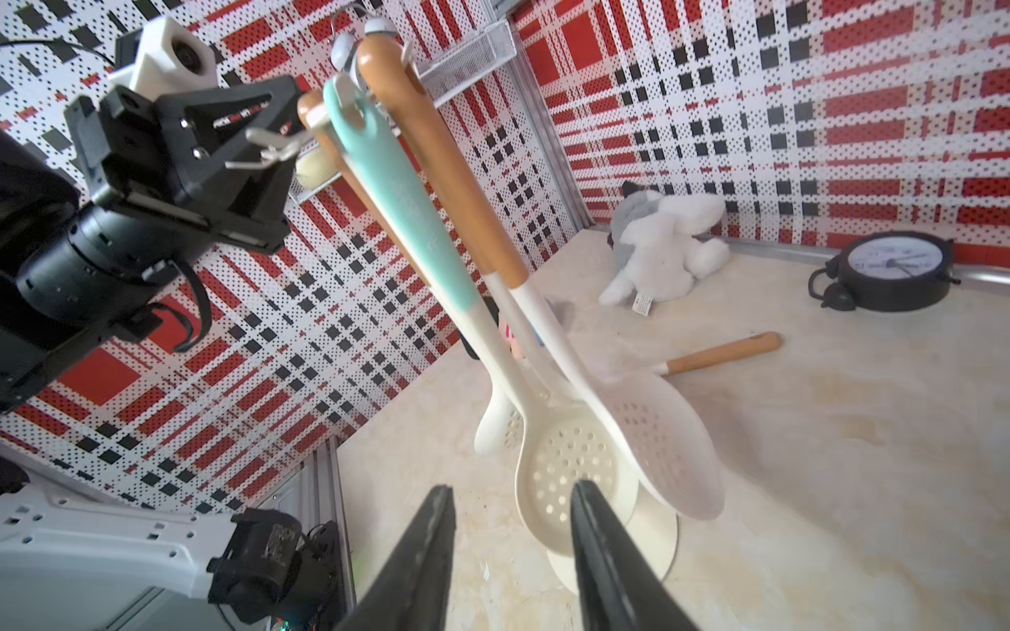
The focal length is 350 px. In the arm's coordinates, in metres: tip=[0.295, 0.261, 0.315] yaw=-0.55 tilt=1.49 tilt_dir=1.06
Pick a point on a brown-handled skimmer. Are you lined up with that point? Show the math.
Brown-handled skimmer: at (664, 437)
Where the gripper would land if it went straight down: below the picture
Error right in the picture ≈ 0.051 m
Error up in the picture ≈ 0.123 m
Picture right, in the arm's axes = (cos(yaw), sin(yaw)) = (cos(-0.55), sin(-0.55)) = (0.853, -0.523)
Picture up, in the arm's axes = (-sin(yaw), cos(yaw)) = (0.523, 0.853)
Move = error right · picture right + error up · picture up = 0.051 · (0.853, -0.523) + 0.123 · (0.523, 0.853) = (0.108, 0.078) m
New position = tip + move = (0.295, 0.261) + (0.108, 0.078) = (0.403, 0.339) m
Length of the move = √(0.108² + 0.078²) = 0.133 m
Lined up (within 0.02 m)? 0.133 ≥ 0.02, so no
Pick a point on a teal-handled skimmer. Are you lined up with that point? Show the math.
Teal-handled skimmer: at (568, 469)
Where the gripper would land if it went straight down: below the picture
Error right in the picture ≈ -0.022 m
Error up in the picture ≈ 0.117 m
Picture right, in the arm's axes = (cos(yaw), sin(yaw)) = (cos(-0.55), sin(-0.55)) = (0.853, -0.523)
Picture up, in the arm's axes = (-sin(yaw), cos(yaw)) = (0.523, 0.853)
Move = error right · picture right + error up · picture up = -0.022 · (0.853, -0.523) + 0.117 · (0.523, 0.853) = (0.042, 0.111) m
New position = tip + move = (0.295, 0.261) + (0.042, 0.111) = (0.337, 0.372) m
Length of the move = √(0.042² + 0.111²) = 0.119 m
Lined up (within 0.02 m)? 0.119 ≥ 0.02, so no
